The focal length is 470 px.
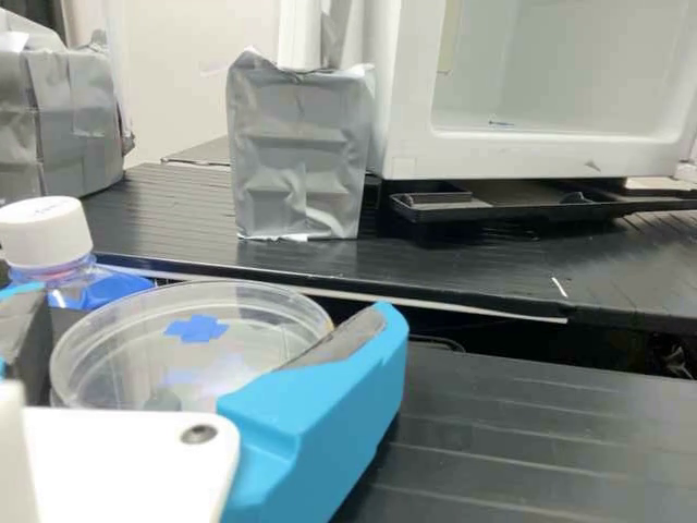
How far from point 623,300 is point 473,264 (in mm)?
87

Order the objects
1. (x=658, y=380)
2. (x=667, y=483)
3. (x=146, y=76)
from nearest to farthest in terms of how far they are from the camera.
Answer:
1. (x=667, y=483)
2. (x=658, y=380)
3. (x=146, y=76)

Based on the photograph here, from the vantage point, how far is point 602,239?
377mm

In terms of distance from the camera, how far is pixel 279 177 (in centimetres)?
32.5

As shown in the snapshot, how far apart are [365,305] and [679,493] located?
17.3 centimetres

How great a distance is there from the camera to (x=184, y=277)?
29.7 cm

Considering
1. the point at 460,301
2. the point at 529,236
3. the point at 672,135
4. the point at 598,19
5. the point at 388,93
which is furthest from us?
the point at 598,19

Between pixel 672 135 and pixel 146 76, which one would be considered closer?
pixel 672 135

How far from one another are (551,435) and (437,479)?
0.157 ft

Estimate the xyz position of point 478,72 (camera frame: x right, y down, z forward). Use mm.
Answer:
(172, -259, 654)

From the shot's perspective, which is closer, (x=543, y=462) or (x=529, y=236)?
(x=543, y=462)

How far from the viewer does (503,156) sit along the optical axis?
1.251 ft

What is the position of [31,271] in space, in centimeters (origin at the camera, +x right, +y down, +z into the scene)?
(-15.6, 0.5, 23.2)

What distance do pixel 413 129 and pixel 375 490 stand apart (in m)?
0.26

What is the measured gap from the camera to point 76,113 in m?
0.38

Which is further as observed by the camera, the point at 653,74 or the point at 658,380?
the point at 653,74

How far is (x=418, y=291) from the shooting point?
0.28 meters

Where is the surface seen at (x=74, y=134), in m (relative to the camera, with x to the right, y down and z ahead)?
(-0.222, -0.101, 0.384)

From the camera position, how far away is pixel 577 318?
266mm

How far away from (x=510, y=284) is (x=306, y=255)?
0.13m

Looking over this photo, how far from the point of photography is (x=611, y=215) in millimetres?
395

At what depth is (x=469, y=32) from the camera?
2.071 ft

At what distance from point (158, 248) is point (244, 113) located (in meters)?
0.10
